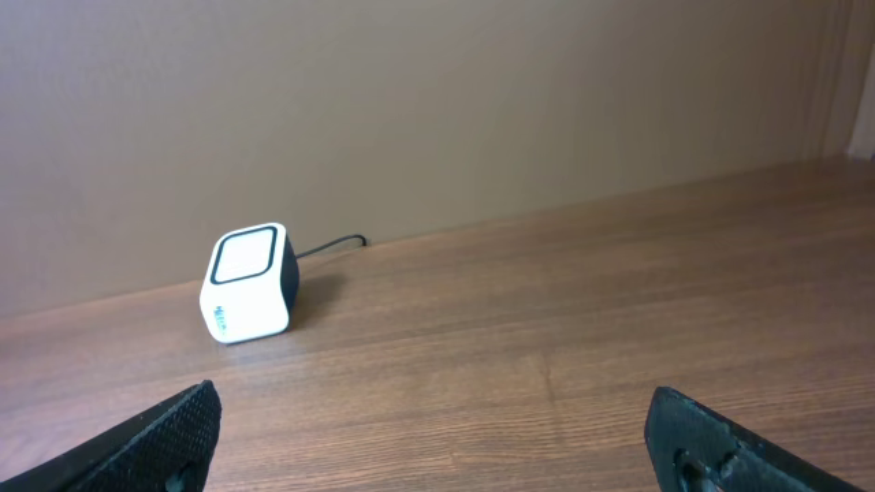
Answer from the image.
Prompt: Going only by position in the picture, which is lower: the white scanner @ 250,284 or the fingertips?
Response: the fingertips

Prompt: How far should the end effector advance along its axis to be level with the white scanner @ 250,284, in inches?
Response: approximately 12.9 in

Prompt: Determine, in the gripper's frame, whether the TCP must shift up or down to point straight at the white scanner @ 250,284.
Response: down

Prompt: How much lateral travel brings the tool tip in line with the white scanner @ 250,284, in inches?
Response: 7.6 in to the left

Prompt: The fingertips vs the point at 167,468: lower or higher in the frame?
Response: higher

